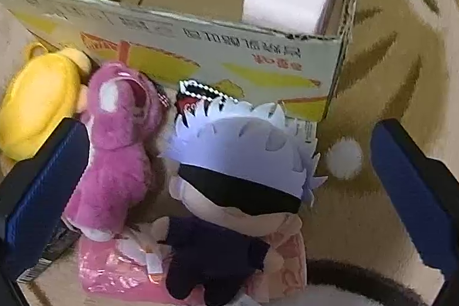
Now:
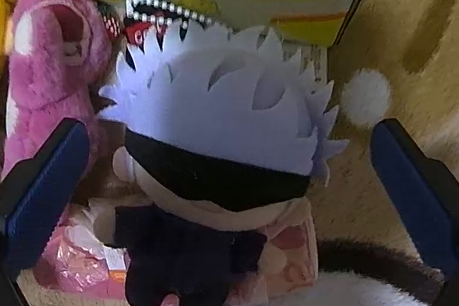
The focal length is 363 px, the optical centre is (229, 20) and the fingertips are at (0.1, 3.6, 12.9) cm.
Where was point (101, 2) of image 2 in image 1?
[155, 83]
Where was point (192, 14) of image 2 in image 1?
[225, 96]
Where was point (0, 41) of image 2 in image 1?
[75, 100]
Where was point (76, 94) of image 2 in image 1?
[138, 143]
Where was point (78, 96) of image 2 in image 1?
[140, 145]
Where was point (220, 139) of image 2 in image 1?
[244, 167]
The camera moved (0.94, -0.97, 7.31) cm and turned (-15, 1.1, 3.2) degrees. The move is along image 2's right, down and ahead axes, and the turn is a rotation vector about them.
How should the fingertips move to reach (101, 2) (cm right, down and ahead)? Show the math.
In image 1: (155, 83)
Lens distortion: small
Corrected for the turn = (155, 83) rotated by (15, -1.1, -3.2) degrees = (150, -8)
Parallax in x = 150 - 101 = 49 px
Pixels from centre = 150 - 229 = -79 px
Depth = (focal length * move right - pixels from centre * move ahead) / parallax = (363 * 0.94 - (-79) * 7.31) / 49 = (341.22 - (-577.49)) / 49 = 918.71 / 49 = 18.7 cm
Right of the camera ≈ -6.9 cm
Down from the camera ≈ -1.0 cm
From the fingertips = (right, down, depth) - fingertips = (-6.9, -1.0, 18.7) - (0.1, 3.6, 12.9) = (-7.0, -4.6, 5.8) cm
Would closing now pinch that exact spot? no
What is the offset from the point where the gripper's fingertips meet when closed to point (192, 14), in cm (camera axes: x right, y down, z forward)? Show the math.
In image 1: (225, 96)
Lens distortion: small
Corrected for the turn = (225, 96) rotated by (15, -1.1, -3.2) degrees = (220, 0)
Parallax in x = 220 - 192 = 28 px
Pixels from centre = 220 - 229 = -9 px
Depth = (focal length * move right - pixels from centre * move ahead) / parallax = (363 * 0.94 - (-9) * 7.31) / 28 = (341.22 - (-65.79)) / 28 = 407.01 / 28 = 14.5 cm
Right of the camera = (x - centre x) * depth / focal length = (192 - 229) * 14.5 / 363 = -1.5 cm
Down from the camera = (y - centre y) * depth / focal length = (14 - 20) * 14.5 / 363 = -0.2 cm
From the fingertips = (right, down, depth) - fingertips = (-1.5, -0.2, 14.5) - (0.1, 3.6, 12.9) = (-1.6, -3.8, 1.6) cm
Would closing now pinch that exact spot? no
